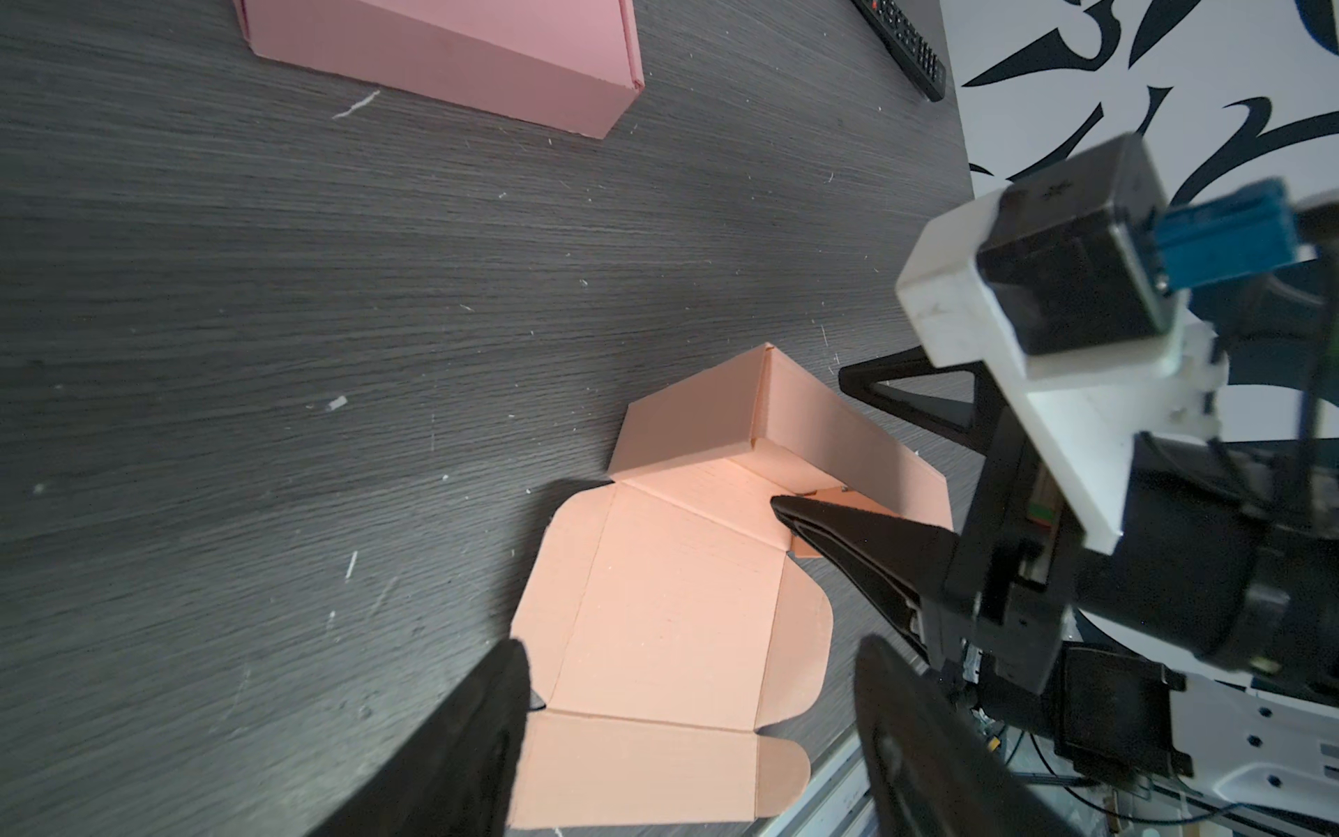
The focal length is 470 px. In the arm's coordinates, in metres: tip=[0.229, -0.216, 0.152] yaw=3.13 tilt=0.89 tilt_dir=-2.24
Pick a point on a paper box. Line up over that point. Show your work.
Paper box: pixel (671, 623)
Where the gripper would land: (485, 580)
Offset right in the image ≈ 0.098 m
Offset up in the image ≈ -0.030 m
Image right, in the arm's axes = (cos(yaw), sin(yaw)) = (cos(3.13), sin(3.13)) = (-1.000, 0.012)
Image up, in the arm's axes = (-sin(yaw), cos(yaw)) = (-0.012, -1.000)
Move = offset right × image right + offset up × image up = 0.098 × (-1.000, 0.012) + (-0.030) × (-0.012, -1.000) = (-0.098, 0.031) m
New position = tip + move = (0.229, -0.216) + (-0.098, 0.031) = (0.131, -0.185) m
Length of the move = √((-0.098)² + 0.031²) = 0.103 m
Lined up before the move (within 0.02 m)? 0.103 ≥ 0.02, so no
